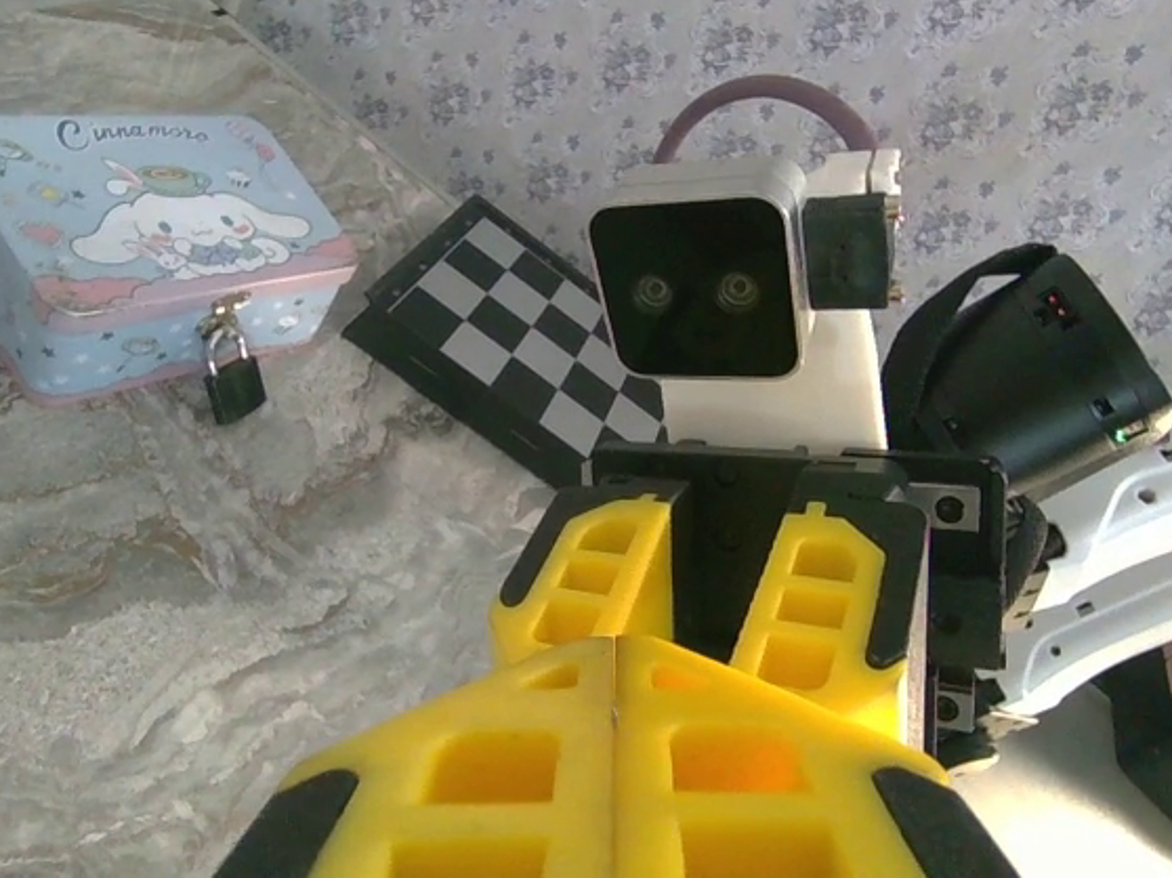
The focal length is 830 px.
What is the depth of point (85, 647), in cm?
35.0
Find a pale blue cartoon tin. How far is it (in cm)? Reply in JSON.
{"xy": [95, 236], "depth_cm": 39.2}
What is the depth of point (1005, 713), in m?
0.43
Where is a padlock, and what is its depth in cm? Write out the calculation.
Location: (236, 389)
Endpoints: (218, 324), (243, 417)
Apparent size = √((243 − 218)² + (417 − 324)²) = 96 px
Actual size ≈ 5.4 cm
Depth = focal length × actual size ÷ apparent size = 830 × 5.4 ÷ 96 = 46.7 cm
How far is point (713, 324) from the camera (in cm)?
17.4
